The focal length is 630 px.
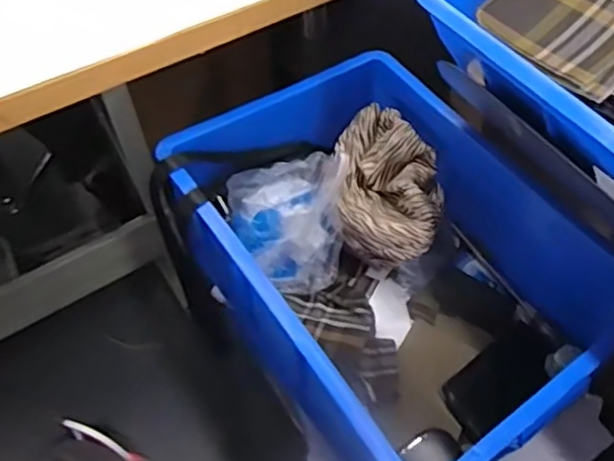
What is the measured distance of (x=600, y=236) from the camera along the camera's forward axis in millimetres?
737

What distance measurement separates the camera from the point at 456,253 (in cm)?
88.2

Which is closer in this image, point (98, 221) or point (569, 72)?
point (569, 72)

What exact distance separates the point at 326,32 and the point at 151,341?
742 millimetres

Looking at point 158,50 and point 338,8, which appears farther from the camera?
point 338,8

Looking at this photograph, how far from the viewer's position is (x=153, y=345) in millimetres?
1274

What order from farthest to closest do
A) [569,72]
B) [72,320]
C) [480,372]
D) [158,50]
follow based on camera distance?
[72,320], [480,372], [158,50], [569,72]

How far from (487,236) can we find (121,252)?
61.0 centimetres

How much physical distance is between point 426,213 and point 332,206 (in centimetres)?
11.8

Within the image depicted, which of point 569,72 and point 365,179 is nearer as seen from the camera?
point 569,72

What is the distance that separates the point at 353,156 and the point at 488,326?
11.18 inches

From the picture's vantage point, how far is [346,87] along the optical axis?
89.9 cm

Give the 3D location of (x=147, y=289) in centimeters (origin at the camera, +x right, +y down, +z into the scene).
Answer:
(-29.8, 10.9, 124.3)

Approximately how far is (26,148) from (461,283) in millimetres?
994

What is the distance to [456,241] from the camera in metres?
0.879

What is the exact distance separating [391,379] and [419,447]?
0.283 feet

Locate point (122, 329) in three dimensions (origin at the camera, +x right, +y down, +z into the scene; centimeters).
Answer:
(-34.6, 18.5, 125.6)

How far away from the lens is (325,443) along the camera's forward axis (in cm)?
74.1

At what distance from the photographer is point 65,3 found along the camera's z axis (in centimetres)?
77.4

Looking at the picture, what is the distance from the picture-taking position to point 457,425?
2.393ft

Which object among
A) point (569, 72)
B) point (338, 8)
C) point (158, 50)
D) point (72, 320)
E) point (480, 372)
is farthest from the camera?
point (338, 8)

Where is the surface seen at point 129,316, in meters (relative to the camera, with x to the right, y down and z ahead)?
(-0.332, 0.160, 1.253)

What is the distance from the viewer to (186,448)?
4.231ft
